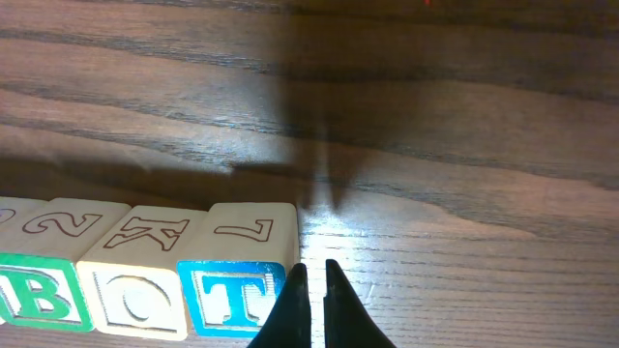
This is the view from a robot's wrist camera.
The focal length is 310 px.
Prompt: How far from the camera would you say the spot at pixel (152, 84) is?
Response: Roughly 0.096 metres

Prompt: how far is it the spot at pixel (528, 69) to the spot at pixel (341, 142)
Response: Roughly 0.056 metres

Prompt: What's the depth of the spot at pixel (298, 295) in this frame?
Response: Roughly 0.073 metres

